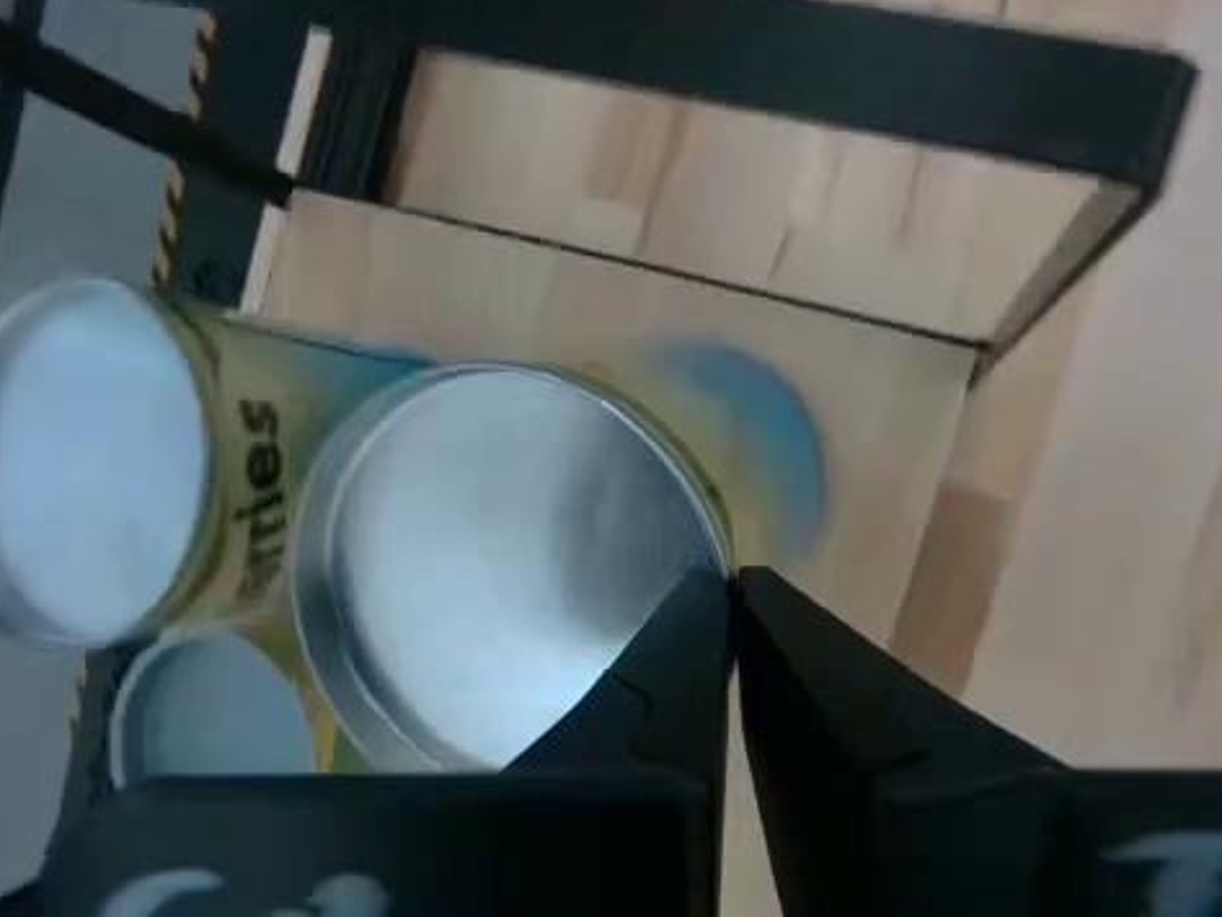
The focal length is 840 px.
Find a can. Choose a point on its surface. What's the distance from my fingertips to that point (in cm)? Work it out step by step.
Where the fingertips would meet: at (729, 606), depth ~ 11.0 cm
Can: at (130, 414), depth ~ 13.4 cm
Ahead = object depth - fingertip depth = 13.4 - 11.0 = 2.4 cm
Right of the fingertips ~ -9.4 cm
Down from the fingertips ~ -2.6 cm
Straight-line distance = sqrt(ahead**2 + right**2 + down**2) = sqrt(2.4**2 + (-9.4)**2 + (-2.6)**2) = 10.0 cm
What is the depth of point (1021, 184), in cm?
23.3
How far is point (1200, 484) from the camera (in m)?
0.221
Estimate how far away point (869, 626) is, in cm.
20.1
